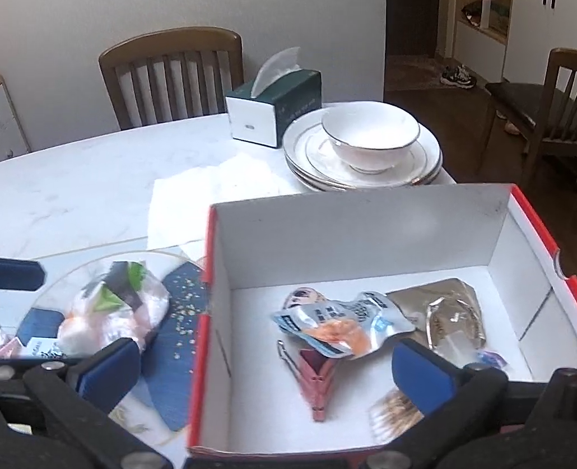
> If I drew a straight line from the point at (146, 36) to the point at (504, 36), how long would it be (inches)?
Straight-line distance, the point at (146, 36) to the point at (504, 36): 86.8 inches.
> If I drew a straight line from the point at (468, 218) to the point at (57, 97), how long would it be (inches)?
Straight-line distance, the point at (468, 218) to the point at (57, 97): 51.3 inches.
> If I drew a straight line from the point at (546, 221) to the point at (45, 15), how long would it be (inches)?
Straight-line distance, the point at (546, 221) to the point at (45, 15): 79.0 inches.
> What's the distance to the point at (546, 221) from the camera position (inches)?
Along the camera's viewing axis, the point at (546, 221) is 60.6 inches out.
